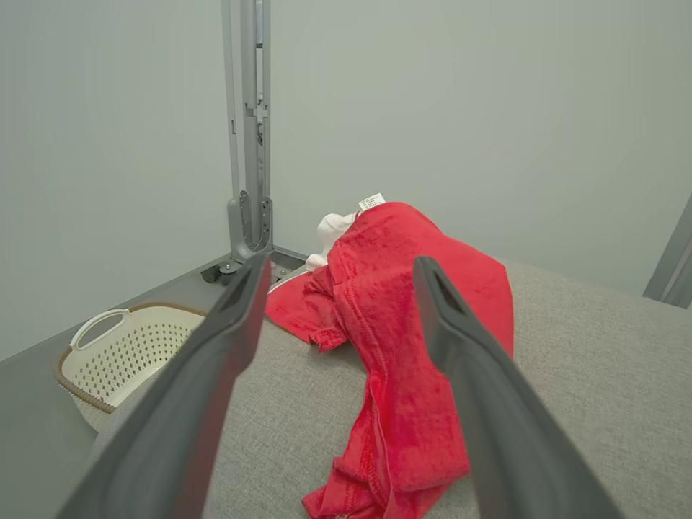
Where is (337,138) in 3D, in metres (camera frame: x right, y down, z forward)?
(-0.022, -0.318, 0.912)

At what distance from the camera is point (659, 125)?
0.616m

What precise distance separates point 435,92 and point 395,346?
66.8 cm

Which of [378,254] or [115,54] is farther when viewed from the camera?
[115,54]

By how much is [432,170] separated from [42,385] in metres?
0.927

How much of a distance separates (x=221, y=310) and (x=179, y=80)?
0.863 metres

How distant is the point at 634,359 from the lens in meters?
0.333

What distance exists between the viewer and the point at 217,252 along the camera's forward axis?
1.025 metres

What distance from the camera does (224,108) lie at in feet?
2.917

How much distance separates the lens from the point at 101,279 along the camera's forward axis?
0.746 metres

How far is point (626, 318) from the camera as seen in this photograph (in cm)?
39.6

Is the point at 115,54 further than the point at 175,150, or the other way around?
the point at 175,150

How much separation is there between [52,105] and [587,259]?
1.068 meters

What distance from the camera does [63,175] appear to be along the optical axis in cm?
61.8

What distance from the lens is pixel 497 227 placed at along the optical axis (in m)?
0.816

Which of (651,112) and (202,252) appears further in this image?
(202,252)

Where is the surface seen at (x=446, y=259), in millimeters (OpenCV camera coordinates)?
(83, -1, 297)

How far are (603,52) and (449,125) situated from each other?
0.289 m

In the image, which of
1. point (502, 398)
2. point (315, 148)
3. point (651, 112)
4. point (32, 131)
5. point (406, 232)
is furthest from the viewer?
point (315, 148)

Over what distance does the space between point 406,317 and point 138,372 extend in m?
0.674

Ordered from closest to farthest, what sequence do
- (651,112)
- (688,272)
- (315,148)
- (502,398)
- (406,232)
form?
(502,398)
(406,232)
(651,112)
(688,272)
(315,148)

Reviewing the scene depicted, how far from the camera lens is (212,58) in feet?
2.659

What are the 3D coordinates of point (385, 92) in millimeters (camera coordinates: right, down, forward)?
(91, -389, 812)
